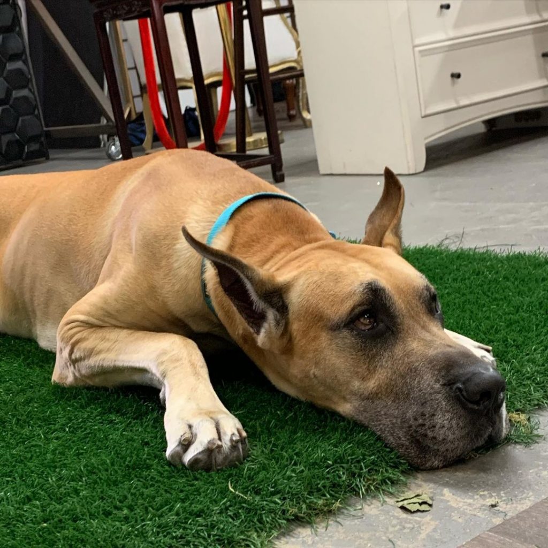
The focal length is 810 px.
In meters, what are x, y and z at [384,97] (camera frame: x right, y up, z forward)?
(0.63, 1.01, 4.64)

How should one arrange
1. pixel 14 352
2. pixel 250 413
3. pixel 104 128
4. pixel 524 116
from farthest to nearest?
pixel 104 128 → pixel 524 116 → pixel 14 352 → pixel 250 413

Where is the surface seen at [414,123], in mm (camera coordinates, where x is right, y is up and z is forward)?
(793, 847, 4566)

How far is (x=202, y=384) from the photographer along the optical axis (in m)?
1.75

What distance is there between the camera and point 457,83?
4.75 metres

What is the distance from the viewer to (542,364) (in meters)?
1.86

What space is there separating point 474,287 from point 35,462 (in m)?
1.42

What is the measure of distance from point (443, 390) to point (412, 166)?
3.30 m

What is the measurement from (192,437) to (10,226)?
1.50 meters

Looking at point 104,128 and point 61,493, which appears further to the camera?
point 104,128

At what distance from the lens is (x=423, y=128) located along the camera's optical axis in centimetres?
461

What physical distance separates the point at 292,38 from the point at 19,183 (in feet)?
17.5

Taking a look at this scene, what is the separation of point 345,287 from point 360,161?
3401mm

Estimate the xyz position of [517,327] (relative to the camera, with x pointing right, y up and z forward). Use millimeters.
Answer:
(634, -138, 2104)

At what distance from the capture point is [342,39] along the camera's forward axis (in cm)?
475

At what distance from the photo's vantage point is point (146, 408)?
1.91m

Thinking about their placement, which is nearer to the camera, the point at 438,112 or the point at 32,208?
the point at 32,208

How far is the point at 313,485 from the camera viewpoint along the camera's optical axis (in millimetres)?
1447

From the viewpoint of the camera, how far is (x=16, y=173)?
291 inches

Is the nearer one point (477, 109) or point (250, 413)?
point (250, 413)

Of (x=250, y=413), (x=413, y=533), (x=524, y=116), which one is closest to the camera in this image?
(x=413, y=533)

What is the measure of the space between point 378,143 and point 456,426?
3.47 m

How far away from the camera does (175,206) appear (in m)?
2.11
